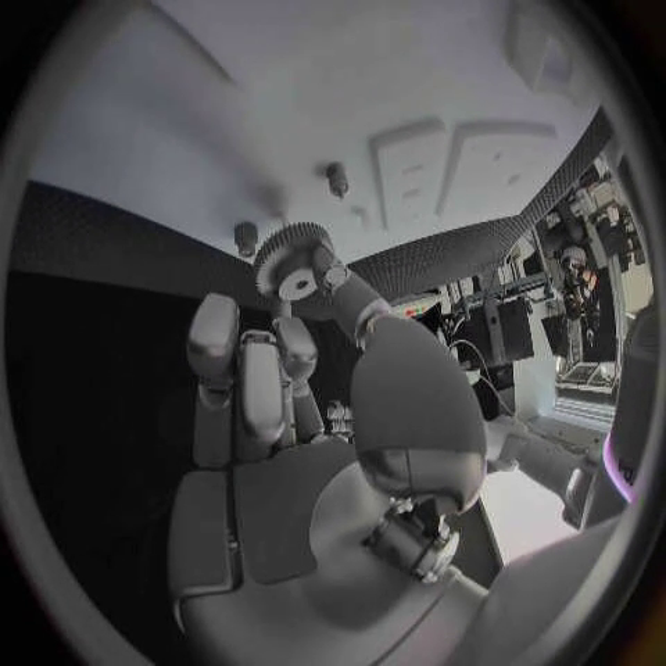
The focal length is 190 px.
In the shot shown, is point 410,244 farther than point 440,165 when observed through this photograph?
Yes

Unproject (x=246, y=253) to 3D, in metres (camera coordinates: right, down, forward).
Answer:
(-0.072, -0.057, 0.151)

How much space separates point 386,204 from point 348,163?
5.7 centimetres

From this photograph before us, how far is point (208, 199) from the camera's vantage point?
0.108m

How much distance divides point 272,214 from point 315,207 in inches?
1.50

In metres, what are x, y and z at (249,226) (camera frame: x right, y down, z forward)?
(-0.069, -0.075, 0.146)

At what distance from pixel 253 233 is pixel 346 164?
0.296 ft

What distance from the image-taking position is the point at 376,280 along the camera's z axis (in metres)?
0.394

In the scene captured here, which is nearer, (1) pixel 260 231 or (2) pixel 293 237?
(2) pixel 293 237

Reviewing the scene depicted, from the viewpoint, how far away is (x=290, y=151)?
96mm

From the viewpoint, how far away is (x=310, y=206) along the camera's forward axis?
0.147 metres

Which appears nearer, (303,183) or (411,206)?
(303,183)

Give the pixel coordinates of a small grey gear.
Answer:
[294, 271]

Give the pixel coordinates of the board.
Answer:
(416, 83)

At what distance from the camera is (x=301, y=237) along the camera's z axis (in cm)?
11.1

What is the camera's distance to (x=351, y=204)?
0.509 feet

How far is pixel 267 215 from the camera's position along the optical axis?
14.6 cm

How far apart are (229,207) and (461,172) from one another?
20.0cm

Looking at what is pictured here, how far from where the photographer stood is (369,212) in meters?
0.171
